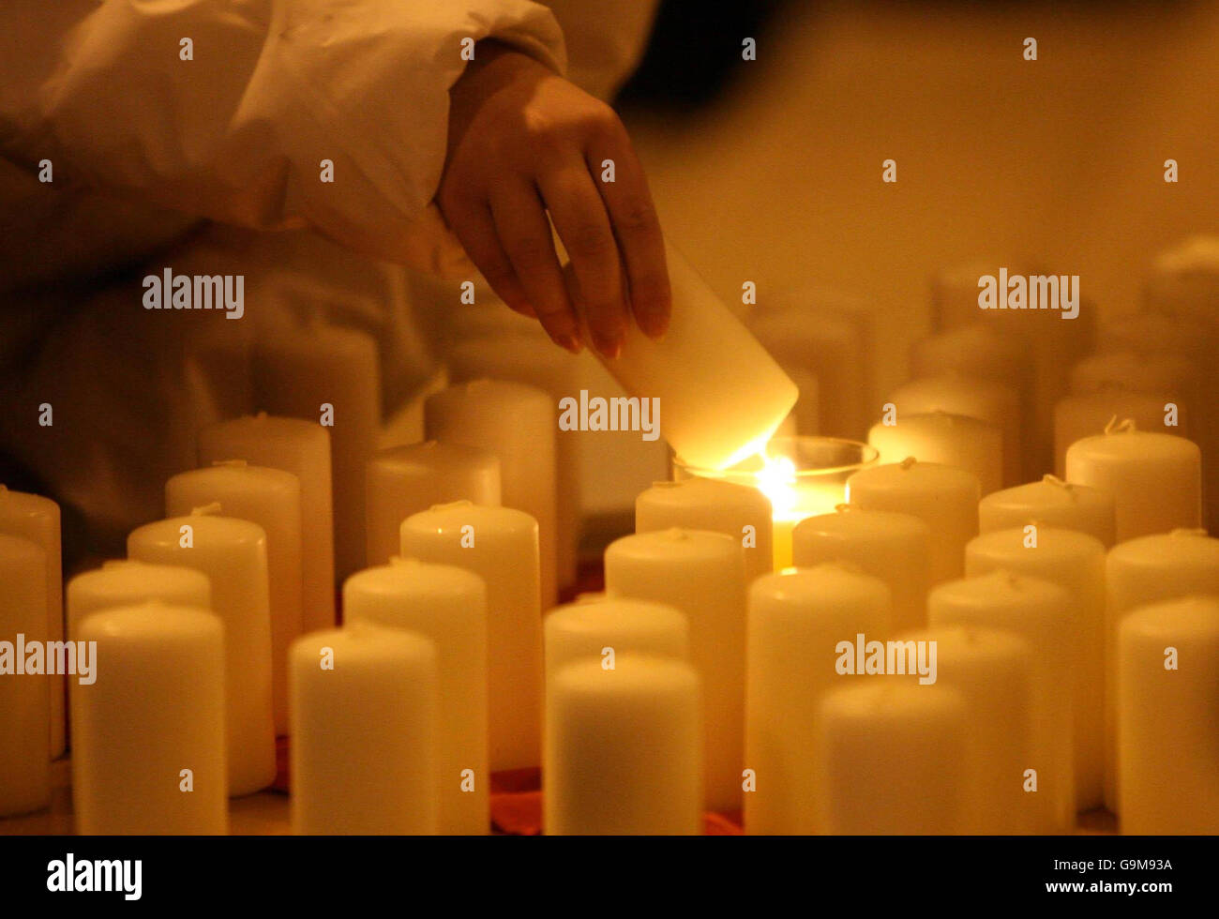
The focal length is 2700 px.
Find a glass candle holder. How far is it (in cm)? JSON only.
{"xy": [793, 480], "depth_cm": 126.6}
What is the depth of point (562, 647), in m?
1.043
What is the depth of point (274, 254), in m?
1.622
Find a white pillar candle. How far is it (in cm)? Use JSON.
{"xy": [712, 631], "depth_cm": 111.3}
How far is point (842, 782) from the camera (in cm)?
97.6
